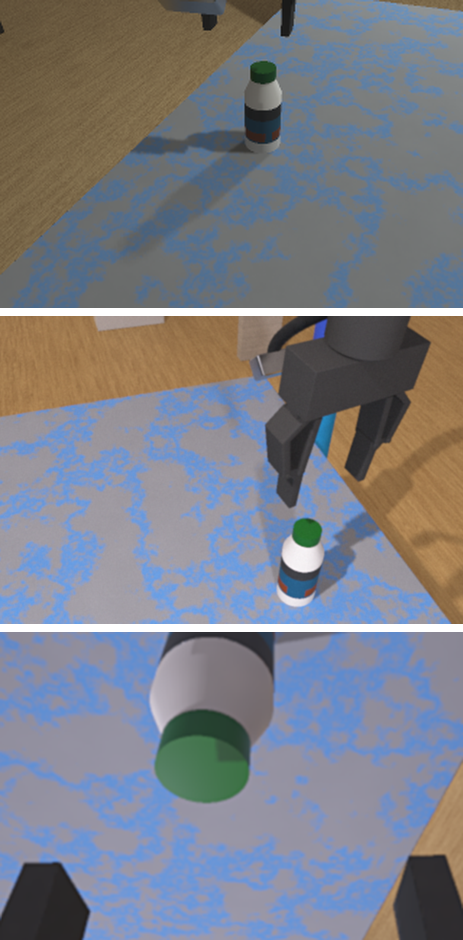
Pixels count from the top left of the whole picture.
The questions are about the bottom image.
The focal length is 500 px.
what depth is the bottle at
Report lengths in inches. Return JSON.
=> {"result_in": 6.5}
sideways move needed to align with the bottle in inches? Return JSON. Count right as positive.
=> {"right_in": -0.4}
